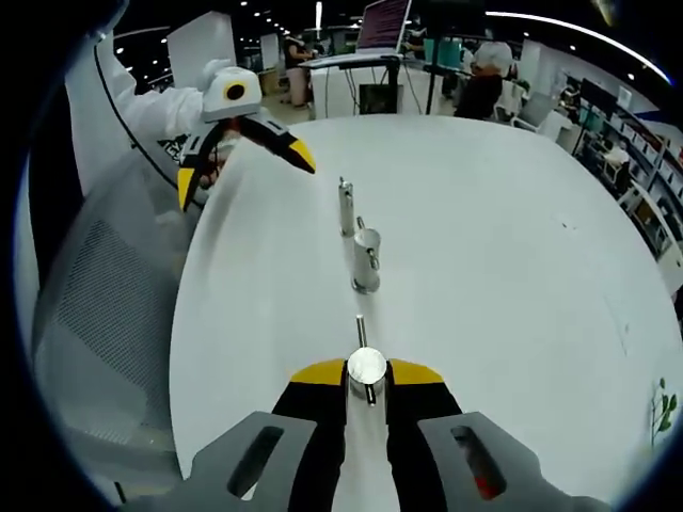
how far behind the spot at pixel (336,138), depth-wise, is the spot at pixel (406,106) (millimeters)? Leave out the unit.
1164
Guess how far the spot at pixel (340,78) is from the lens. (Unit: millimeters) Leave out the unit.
1378
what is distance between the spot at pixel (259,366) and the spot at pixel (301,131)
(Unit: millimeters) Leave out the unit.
492
